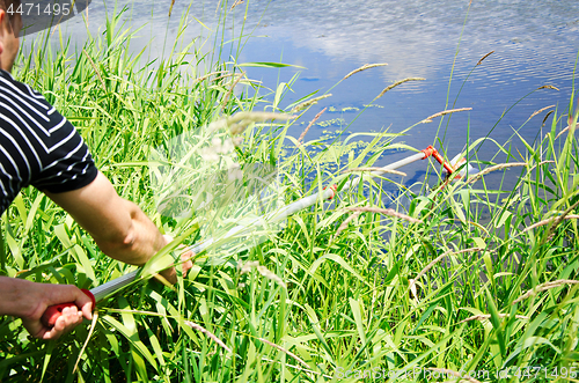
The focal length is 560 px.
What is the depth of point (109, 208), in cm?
74.0
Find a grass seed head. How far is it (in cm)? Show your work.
Position in the image: (396, 85)
Edge pixels: (374, 98), (425, 79)
Size in the image = sqrt((425 - 374)**2 + (98 - 79)**2) = 54 px
True size ~ 10.0 cm
Distance from the camera = focal length * true size / size in the image = 560 * 10.0 / 54 = 103.7 cm
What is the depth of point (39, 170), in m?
0.660
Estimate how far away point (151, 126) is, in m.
1.341
